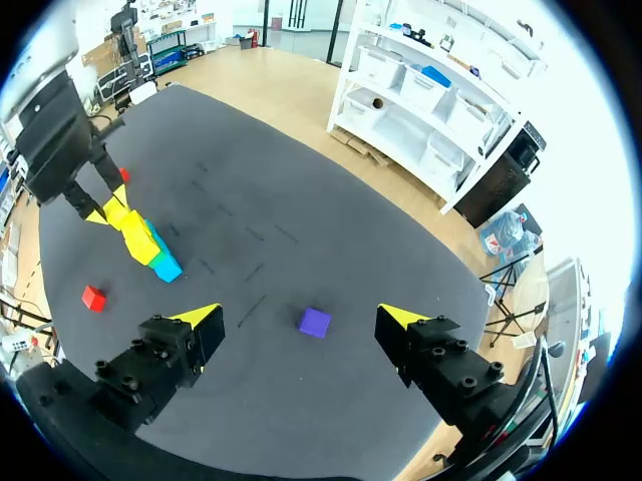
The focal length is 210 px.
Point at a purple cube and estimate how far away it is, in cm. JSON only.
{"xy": [313, 321], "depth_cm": 23.5}
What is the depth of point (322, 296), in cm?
28.2
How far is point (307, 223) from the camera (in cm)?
33.0
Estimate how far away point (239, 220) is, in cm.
31.7
